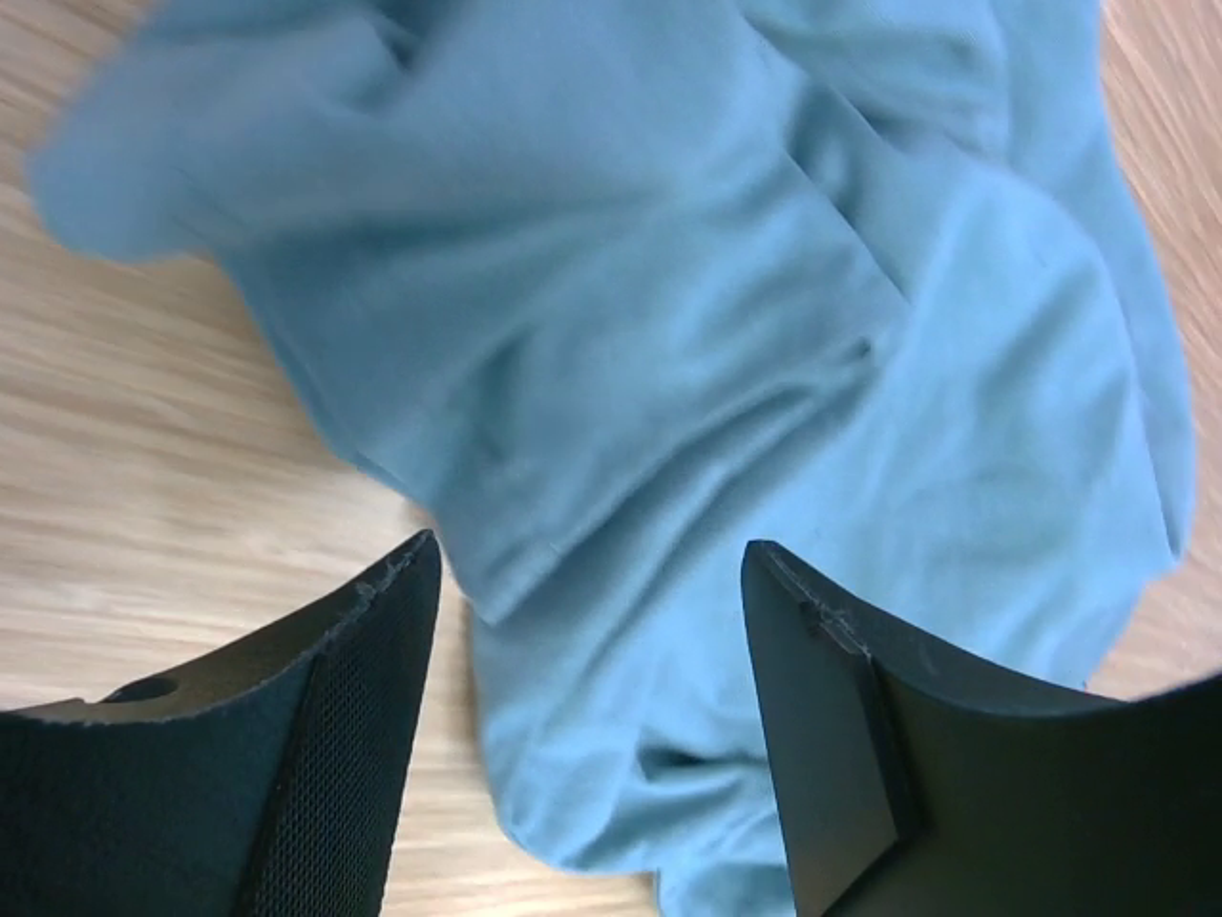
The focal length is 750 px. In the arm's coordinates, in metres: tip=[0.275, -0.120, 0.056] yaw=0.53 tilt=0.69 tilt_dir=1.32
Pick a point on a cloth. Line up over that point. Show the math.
Cloth: at (652, 285)
Where the gripper would land: (545, 510)
Error right in the picture ≈ 0.023 m
Error up in the picture ≈ 0.048 m
Picture right, in the arm's axes = (cos(yaw), sin(yaw)) = (cos(0.53), sin(0.53)) = (0.863, 0.506)
Picture up, in the arm's axes = (-sin(yaw), cos(yaw)) = (-0.506, 0.863)
Move = error right × picture right + error up × picture up = 0.023 × (0.863, 0.506) + 0.048 × (-0.506, 0.863) = (-0.004, 0.053) m
New position = tip + move = (0.275, -0.120) + (-0.004, 0.053) = (0.271, -0.067) m
Distance to move = √((-0.004)² + 0.053²) = 0.053 m
Lined up before the move (within 0.02 m)? 0.053 ≥ 0.02, so no
